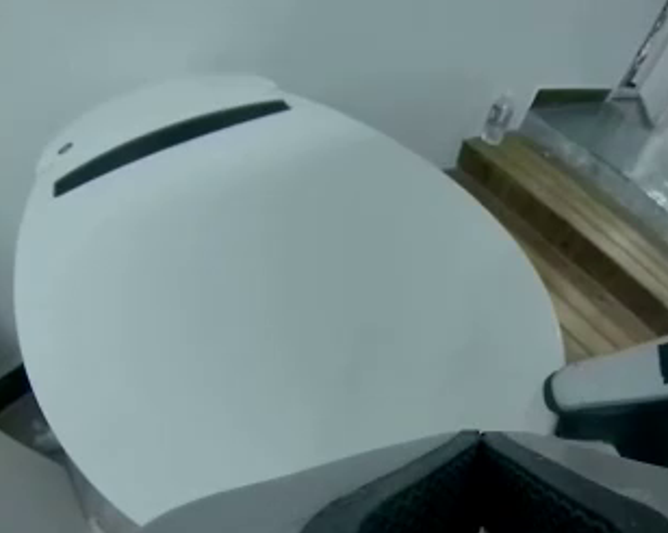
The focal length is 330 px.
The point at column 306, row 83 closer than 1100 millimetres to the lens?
Yes
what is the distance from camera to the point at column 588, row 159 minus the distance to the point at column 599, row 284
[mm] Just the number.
163
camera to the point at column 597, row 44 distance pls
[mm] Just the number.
972
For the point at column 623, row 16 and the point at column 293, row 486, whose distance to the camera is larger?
point at column 623, row 16
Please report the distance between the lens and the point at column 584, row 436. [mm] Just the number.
125
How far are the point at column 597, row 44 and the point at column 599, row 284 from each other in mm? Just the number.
1148
